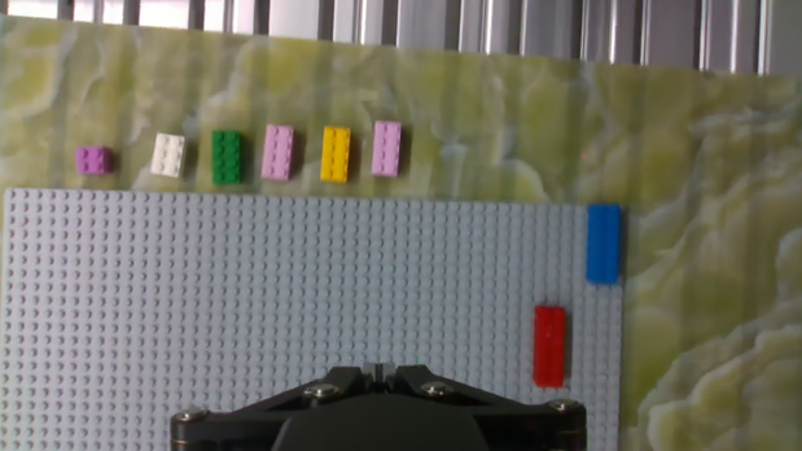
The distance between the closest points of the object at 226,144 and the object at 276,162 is 1.2 cm.
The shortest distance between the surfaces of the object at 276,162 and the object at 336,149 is 1.7 cm.
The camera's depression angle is 87°.
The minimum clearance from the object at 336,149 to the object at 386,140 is 1.4 cm.
